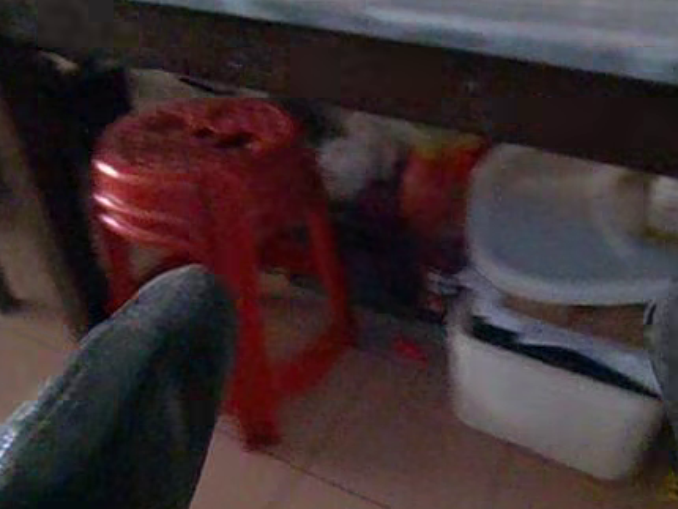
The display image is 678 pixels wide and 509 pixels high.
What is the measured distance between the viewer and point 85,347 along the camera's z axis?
74 mm

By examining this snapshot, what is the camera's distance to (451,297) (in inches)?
44.48

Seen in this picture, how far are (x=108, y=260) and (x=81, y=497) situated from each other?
0.955 m

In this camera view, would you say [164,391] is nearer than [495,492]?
Yes

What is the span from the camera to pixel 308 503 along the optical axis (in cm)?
92.5

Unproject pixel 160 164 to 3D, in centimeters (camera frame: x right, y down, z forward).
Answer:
(-22.7, -11.5, 84.1)

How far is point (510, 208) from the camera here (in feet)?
3.230

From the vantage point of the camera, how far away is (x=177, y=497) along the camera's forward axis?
8.0 centimetres

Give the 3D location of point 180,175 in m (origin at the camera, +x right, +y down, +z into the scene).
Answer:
(-0.195, -0.098, 0.817)

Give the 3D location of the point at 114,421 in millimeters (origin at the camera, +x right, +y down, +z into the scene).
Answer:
(-23, 17, 66)

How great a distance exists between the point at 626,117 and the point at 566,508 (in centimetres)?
65.0

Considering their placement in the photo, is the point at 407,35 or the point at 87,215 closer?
the point at 407,35

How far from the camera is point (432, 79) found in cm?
49.4

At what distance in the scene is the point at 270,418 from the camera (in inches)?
38.34

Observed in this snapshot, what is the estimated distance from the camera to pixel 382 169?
116.7cm

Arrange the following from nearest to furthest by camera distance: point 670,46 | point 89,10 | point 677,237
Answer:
point 670,46
point 89,10
point 677,237

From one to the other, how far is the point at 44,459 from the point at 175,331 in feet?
0.072

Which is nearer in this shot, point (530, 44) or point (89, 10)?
point (530, 44)

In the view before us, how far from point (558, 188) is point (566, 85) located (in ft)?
2.003

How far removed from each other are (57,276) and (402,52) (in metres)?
0.751

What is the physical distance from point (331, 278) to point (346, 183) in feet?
0.664

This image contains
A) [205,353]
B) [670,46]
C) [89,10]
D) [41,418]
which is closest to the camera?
[41,418]

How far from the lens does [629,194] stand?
0.986 meters
